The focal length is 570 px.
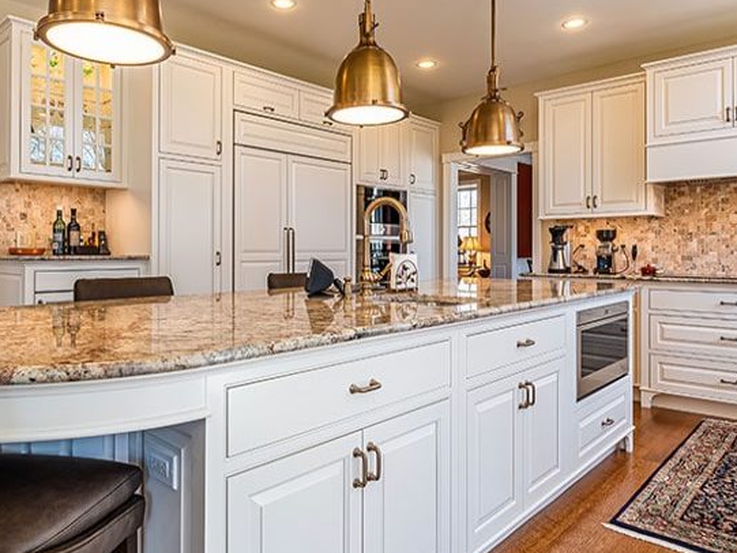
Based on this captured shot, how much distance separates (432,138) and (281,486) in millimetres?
5039

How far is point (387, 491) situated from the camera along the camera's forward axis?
156 centimetres

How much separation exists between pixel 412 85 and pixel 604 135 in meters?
1.88

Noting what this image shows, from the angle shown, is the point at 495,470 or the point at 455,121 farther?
the point at 455,121

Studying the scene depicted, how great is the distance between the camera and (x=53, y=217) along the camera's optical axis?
3.69 m

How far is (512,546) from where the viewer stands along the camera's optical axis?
221 cm

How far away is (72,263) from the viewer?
10.7 ft

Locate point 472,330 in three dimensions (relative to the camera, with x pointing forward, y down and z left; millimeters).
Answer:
(1882, 169, -326)

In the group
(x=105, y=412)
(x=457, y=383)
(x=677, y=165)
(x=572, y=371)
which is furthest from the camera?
(x=677, y=165)

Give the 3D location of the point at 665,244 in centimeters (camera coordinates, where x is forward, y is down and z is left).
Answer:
(471, -27, -233)

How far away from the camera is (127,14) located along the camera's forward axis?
1.38 m

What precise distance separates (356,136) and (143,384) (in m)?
4.15

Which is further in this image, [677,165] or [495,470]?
[677,165]

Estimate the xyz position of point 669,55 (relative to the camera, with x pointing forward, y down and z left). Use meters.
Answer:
(4.71, -1.79, -2.40)

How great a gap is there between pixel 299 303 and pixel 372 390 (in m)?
0.67

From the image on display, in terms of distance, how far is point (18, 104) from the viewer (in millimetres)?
3177

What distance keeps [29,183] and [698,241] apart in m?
4.83

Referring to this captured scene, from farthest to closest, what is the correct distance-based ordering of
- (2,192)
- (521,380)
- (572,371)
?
1. (2,192)
2. (572,371)
3. (521,380)

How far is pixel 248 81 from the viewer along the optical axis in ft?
13.1

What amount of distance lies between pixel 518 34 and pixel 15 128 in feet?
11.4

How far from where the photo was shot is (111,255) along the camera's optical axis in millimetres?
3684

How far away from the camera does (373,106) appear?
2298 mm

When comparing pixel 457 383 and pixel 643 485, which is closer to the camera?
pixel 457 383
